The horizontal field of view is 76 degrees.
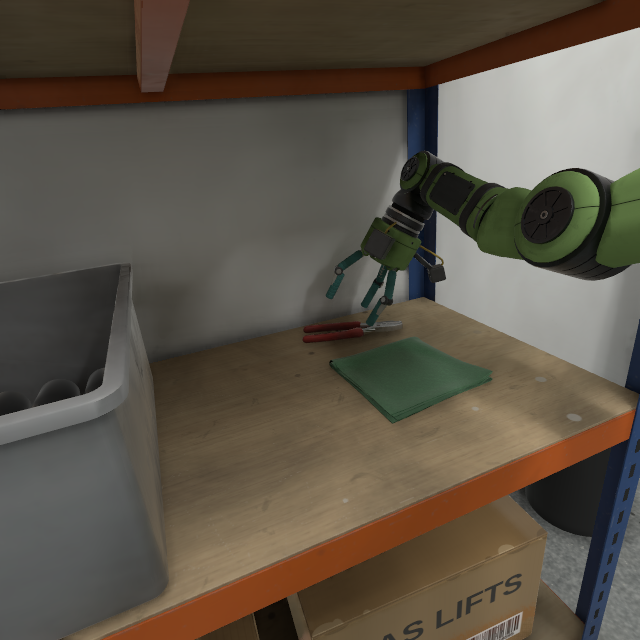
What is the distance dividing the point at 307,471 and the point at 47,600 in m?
0.224

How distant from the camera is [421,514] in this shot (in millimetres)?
375

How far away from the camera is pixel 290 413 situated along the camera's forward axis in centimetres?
51.3

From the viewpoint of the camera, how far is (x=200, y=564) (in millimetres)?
331

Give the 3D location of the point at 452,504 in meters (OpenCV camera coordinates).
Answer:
(0.125, 0.174, 0.388)

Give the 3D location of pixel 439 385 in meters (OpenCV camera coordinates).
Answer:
(0.155, 0.085, 0.533)

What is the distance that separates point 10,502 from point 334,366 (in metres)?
0.411

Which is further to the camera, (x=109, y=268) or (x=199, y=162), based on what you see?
(x=199, y=162)

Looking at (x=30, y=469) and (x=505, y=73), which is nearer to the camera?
(x=30, y=469)

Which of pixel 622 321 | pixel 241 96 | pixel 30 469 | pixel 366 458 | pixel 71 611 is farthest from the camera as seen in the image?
pixel 622 321

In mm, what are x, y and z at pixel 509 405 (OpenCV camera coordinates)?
(225, 101, 487)

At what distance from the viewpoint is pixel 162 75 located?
1.537ft

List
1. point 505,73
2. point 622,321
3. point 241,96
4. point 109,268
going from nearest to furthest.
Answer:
point 109,268 < point 241,96 < point 505,73 < point 622,321

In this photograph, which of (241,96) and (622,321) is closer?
(241,96)

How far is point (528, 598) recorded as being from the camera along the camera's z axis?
1.953 feet

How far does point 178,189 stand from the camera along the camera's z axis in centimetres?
62.3

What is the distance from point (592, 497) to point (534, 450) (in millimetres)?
590

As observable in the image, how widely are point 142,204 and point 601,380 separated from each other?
673 millimetres

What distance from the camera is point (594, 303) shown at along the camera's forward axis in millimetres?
1091

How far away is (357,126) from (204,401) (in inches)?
20.09

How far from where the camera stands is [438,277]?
2.177 ft

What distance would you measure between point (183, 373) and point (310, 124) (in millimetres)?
446

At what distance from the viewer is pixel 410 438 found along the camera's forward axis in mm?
449
